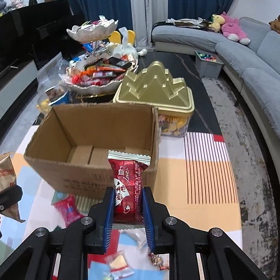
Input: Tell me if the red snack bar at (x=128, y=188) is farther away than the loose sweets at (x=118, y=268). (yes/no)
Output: No.
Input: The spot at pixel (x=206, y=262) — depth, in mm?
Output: 56 mm.
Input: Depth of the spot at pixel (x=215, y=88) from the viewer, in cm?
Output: 135.6 cm.
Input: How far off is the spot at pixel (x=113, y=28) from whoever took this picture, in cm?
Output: 45.3 cm.
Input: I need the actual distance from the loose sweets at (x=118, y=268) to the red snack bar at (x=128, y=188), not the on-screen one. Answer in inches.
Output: 9.5 in.
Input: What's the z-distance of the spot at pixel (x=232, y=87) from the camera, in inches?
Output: 54.8 in.
